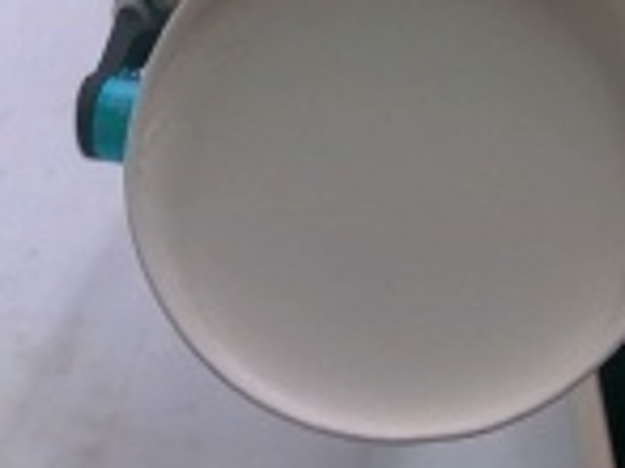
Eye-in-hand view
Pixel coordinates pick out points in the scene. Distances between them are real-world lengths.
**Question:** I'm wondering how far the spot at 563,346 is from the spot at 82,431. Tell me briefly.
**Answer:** It's about 17.8 cm.

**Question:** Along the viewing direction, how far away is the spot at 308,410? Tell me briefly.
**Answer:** Maybe 12.3 cm.

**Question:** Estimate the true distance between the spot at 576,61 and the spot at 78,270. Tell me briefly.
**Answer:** About 24.8 cm apart.

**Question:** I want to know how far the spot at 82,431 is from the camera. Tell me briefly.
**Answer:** About 26.5 cm.

